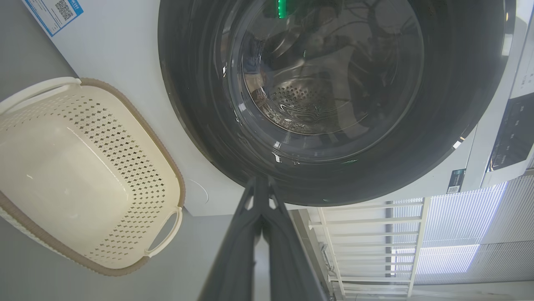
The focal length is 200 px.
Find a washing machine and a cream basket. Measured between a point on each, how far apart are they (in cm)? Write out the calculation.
Washing machine: at (358, 98), depth ≈ 35.3 cm
Cream basket: at (91, 182), depth ≈ 40.2 cm
Difference across the image ≈ 54.2 cm
Depth difference = 40.2 − 35.3 = 4.9 cm
Total distance = √(difference across the image² + depth difference²) = √(54.2² + 4.9²) = 54.4 cm
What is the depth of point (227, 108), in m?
0.351
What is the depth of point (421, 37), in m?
0.262
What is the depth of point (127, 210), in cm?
44.8
